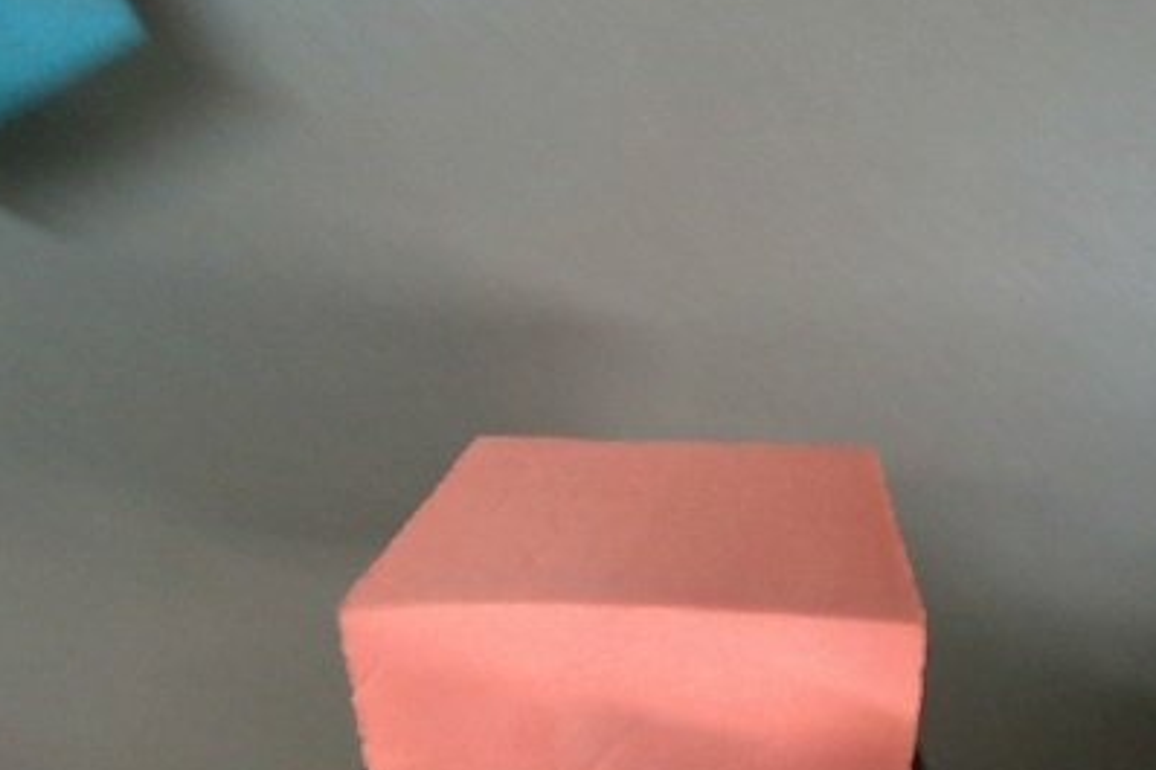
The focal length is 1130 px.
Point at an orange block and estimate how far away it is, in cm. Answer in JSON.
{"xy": [637, 661], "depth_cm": 11.6}
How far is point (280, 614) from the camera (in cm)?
27.1
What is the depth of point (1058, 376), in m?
0.267
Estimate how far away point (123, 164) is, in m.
0.246
